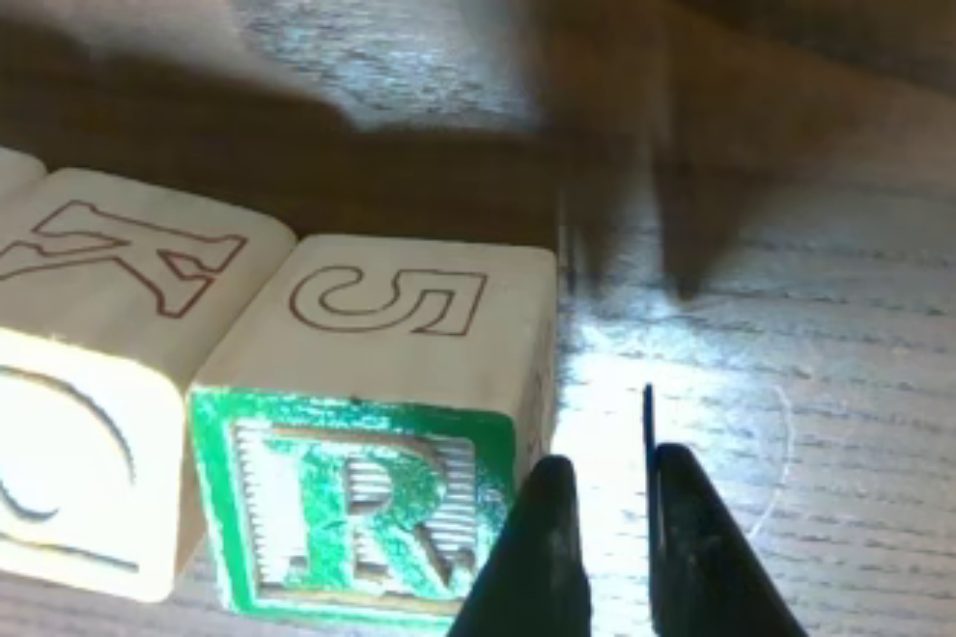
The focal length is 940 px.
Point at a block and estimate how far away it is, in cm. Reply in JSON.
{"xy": [42, 334], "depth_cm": 8.4}
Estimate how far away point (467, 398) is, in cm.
8.5
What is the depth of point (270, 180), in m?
0.108
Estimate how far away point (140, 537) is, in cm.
9.1
